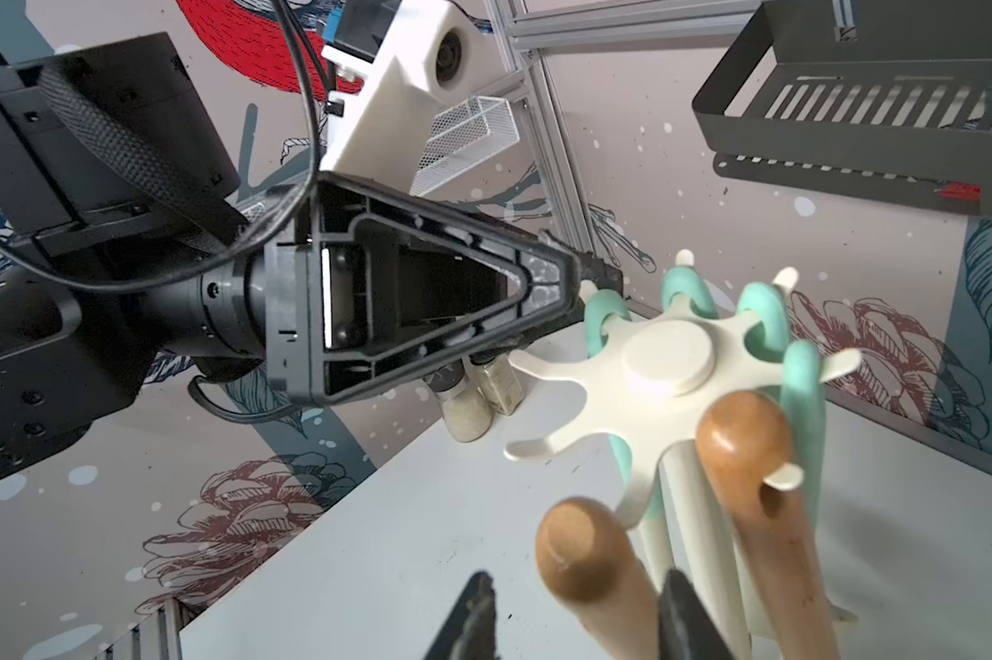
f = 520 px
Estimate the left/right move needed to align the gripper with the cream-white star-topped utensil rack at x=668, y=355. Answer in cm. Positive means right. +2.8
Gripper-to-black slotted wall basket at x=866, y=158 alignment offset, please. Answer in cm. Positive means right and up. +17.7, +2.0
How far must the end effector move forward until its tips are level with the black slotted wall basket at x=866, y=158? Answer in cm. 25.5
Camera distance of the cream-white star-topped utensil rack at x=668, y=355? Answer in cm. 15.2
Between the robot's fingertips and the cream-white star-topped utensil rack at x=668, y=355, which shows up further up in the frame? the cream-white star-topped utensil rack at x=668, y=355
